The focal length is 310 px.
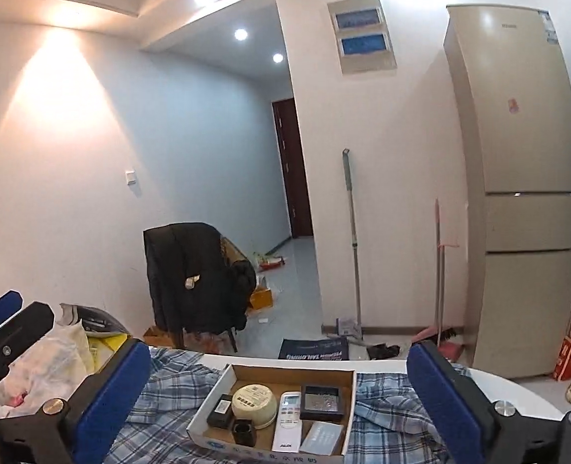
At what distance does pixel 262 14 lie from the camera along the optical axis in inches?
80.16

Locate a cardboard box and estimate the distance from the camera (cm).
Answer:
[268,456], 33.7 cm

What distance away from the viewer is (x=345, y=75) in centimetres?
158.2

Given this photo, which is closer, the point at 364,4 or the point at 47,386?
the point at 47,386

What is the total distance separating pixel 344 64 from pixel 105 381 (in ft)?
6.07

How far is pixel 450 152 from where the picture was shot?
1.46m

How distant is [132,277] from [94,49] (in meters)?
1.75

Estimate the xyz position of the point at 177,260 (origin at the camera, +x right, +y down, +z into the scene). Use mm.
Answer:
(-604, 157, 1637)

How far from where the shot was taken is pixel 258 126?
4.04 m

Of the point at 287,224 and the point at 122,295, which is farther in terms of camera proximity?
the point at 287,224

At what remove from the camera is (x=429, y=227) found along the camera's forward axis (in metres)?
1.59

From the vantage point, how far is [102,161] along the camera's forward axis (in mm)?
1797

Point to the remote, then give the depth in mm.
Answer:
(289,421), 406 mm

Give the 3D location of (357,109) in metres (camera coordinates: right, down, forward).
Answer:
(0.409, -0.696, 1.607)

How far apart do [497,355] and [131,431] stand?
4.937ft

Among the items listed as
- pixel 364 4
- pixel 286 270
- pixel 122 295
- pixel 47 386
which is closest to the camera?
pixel 47 386

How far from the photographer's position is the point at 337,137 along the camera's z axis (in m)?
1.69

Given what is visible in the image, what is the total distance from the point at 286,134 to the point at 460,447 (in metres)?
4.69

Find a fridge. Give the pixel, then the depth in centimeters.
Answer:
[523,199], 96.3 centimeters

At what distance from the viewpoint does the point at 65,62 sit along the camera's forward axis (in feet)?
4.65
